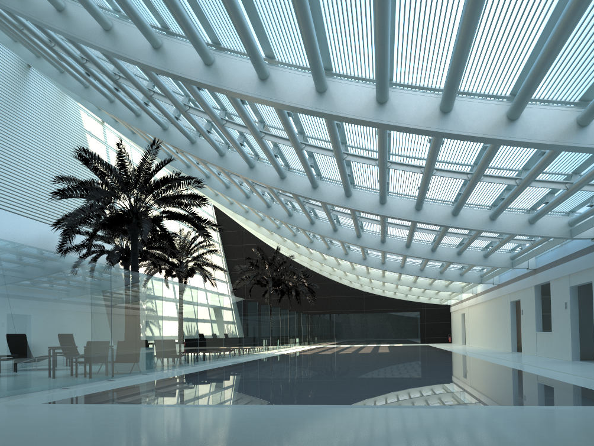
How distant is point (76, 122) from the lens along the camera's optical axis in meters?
27.0

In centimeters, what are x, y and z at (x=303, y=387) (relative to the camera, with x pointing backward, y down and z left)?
(-929, 306, -12)

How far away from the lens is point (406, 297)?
43107mm

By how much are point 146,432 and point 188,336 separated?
1174 cm

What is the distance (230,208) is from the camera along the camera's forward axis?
27.9 meters

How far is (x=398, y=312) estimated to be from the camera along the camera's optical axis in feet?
138

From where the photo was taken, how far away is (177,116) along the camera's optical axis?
14.3 m

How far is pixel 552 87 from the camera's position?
3154 centimetres

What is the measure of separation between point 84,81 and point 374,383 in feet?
40.5

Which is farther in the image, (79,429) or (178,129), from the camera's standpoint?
(178,129)

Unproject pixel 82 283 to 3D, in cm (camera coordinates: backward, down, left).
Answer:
(-1088, 127, 454)

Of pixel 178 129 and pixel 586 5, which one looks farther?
pixel 178 129

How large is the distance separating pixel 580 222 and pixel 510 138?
6893 mm

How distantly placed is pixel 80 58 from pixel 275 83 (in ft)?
21.9

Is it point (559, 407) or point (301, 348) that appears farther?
point (301, 348)

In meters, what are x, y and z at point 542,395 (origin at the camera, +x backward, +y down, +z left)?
(-7.52, 2.60, -3.76)

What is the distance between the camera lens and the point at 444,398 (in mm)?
7321

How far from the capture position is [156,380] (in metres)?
11.5

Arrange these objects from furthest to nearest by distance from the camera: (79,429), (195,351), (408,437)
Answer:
(195,351) > (79,429) > (408,437)

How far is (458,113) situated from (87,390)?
8.02 metres

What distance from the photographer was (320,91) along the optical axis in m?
8.47

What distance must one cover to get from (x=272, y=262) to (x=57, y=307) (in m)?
24.0

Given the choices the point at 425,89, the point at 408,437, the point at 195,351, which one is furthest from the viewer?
the point at 195,351
